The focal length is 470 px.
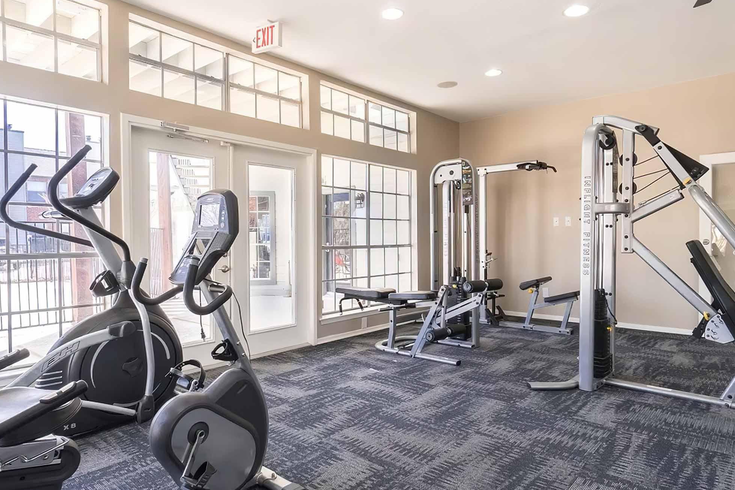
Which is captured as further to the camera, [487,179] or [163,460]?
[487,179]

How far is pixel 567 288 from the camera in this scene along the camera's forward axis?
6093 millimetres

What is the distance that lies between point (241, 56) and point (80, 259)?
7.36 ft

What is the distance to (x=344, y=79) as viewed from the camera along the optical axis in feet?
17.1

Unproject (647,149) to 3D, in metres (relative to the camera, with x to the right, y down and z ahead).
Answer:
(3.19, -1.09, 5.35)

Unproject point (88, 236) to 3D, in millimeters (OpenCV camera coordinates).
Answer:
(-1608, -47, 2719)

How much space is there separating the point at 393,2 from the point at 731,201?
14.0ft

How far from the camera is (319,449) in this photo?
8.23 feet

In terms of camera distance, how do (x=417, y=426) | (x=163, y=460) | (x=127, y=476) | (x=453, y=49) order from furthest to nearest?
(x=453, y=49)
(x=417, y=426)
(x=127, y=476)
(x=163, y=460)

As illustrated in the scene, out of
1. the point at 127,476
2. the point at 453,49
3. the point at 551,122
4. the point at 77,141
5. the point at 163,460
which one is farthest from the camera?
the point at 551,122

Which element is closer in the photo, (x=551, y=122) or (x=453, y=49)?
(x=453, y=49)

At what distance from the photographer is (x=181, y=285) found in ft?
6.39

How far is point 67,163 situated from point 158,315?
1.08 metres

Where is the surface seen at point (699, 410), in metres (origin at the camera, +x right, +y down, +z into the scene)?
(2.13, 1.06, 2.99)

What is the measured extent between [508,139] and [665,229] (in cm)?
230

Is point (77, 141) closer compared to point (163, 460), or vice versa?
point (163, 460)

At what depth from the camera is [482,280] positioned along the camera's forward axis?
5330mm

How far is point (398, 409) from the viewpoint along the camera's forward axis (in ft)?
10.1

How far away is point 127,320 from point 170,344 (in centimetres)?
31

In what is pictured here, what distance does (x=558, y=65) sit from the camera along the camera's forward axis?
187 inches

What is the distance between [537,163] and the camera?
573 cm

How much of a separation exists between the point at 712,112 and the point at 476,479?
507cm

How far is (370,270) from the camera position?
5771mm
